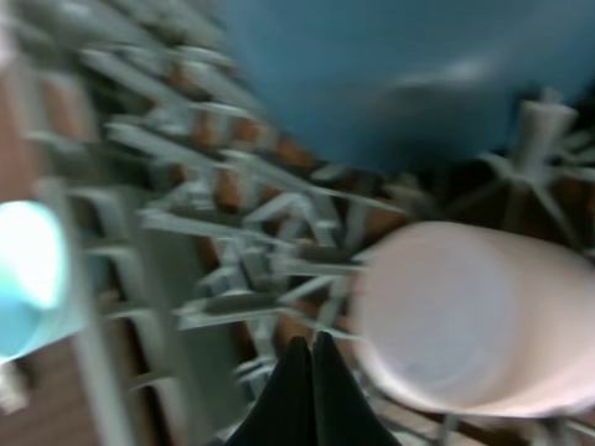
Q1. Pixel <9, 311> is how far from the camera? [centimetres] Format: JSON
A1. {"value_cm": 34}

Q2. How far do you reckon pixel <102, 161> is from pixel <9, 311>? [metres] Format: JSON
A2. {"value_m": 0.18}

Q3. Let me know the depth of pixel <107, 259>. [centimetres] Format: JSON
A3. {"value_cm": 22}

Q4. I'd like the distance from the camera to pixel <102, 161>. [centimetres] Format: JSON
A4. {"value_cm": 26}

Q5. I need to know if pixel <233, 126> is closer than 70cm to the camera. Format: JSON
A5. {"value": true}

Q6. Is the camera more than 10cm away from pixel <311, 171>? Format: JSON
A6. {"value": true}

